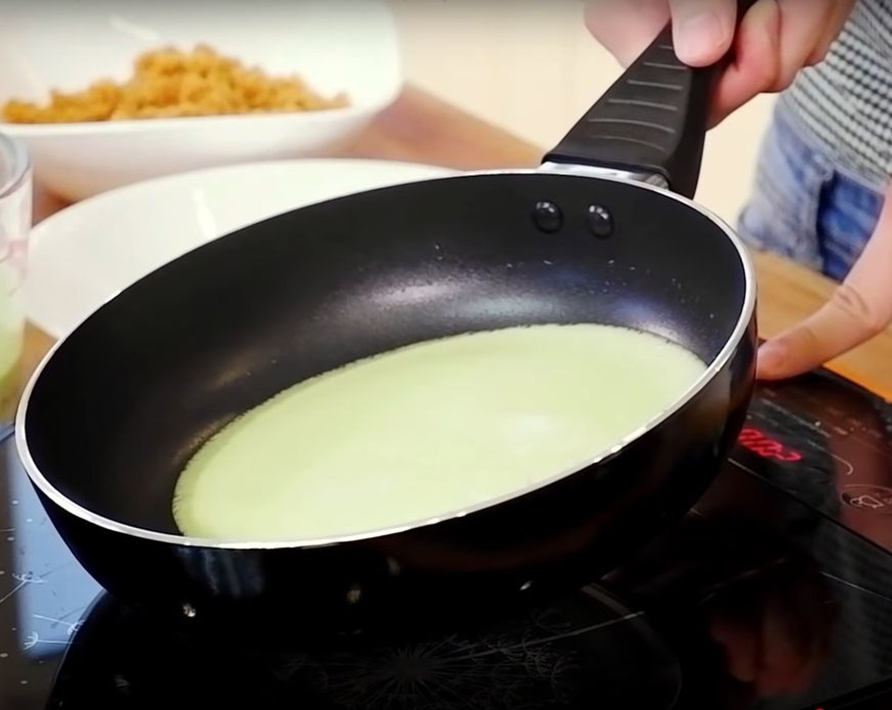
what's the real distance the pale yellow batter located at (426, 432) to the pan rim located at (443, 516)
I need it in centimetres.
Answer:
10.5 centimeters
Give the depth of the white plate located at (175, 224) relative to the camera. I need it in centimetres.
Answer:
79.6 centimeters
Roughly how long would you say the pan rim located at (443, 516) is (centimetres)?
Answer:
18.4 centimeters
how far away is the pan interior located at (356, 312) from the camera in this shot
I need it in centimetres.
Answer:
69.0 centimeters
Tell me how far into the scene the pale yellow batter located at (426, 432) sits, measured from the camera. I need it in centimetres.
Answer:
59.7 centimeters
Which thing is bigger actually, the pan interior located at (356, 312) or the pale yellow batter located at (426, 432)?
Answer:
the pan interior
